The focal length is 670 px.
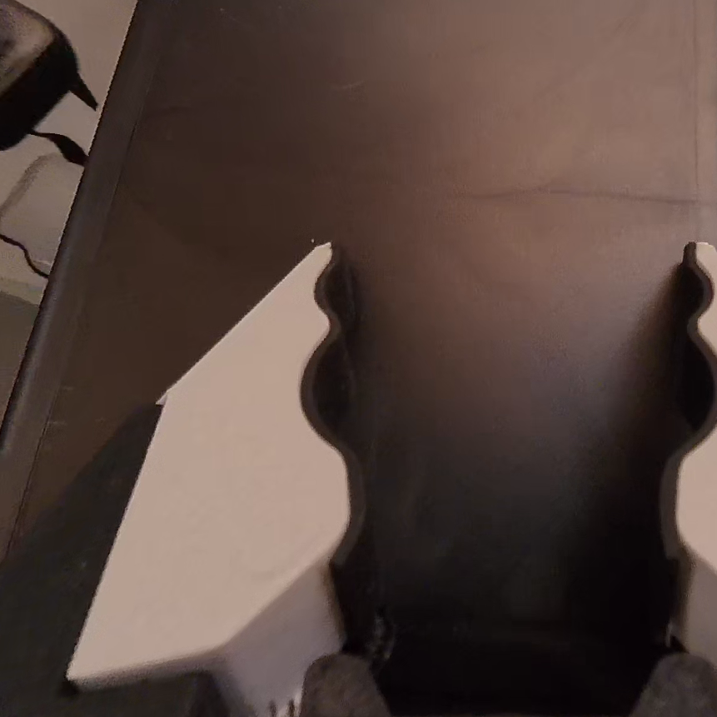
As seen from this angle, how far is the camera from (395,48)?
0.549 ft

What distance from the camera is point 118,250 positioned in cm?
17.0

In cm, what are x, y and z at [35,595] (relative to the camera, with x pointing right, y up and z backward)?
(-2.9, -2.3, -7.7)

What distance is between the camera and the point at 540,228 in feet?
0.47

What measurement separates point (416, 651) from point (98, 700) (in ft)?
0.25

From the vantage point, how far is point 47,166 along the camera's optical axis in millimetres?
426

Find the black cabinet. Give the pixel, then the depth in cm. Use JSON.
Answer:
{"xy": [435, 74], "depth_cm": 16.2}

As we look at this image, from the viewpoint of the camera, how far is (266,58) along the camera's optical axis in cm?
17.6

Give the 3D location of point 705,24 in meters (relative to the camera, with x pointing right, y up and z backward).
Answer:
(0.089, 0.085, -0.148)

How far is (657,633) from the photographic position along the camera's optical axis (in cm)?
11.9

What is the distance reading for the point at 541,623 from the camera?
12.5 cm

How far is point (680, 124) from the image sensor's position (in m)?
0.14
